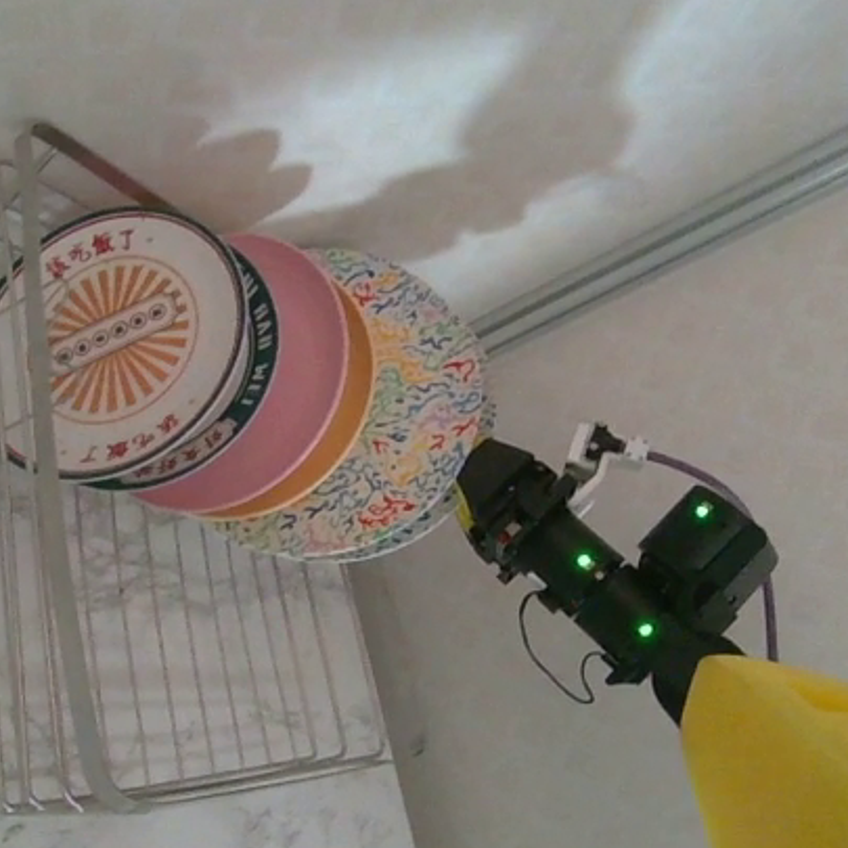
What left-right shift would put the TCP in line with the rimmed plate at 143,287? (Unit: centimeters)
About 12.2 centimeters left.
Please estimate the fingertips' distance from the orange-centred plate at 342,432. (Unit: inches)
16.9 inches away.
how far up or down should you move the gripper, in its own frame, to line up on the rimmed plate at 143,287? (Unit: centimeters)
Move the gripper 9.5 centimeters down.
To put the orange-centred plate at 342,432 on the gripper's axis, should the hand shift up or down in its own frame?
Go down.
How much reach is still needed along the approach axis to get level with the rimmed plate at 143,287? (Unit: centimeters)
41.6 centimeters forward.
